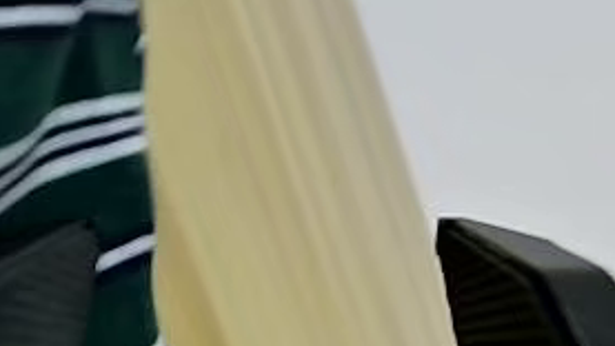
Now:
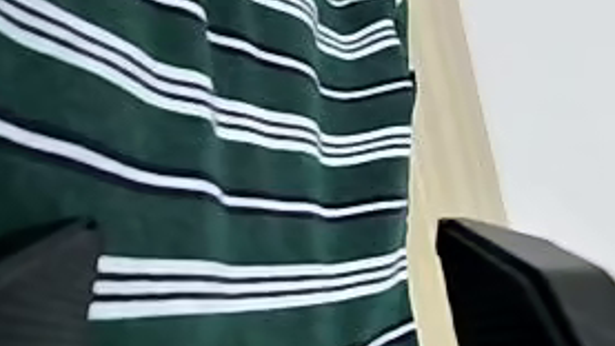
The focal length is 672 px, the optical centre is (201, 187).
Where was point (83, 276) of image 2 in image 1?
on the gripper
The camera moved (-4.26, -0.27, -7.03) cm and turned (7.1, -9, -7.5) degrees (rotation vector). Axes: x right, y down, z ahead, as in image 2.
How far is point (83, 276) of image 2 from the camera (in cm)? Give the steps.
In image 1: it moves with the camera, so can't triangulate
Depth by eye ~ 10.7 cm
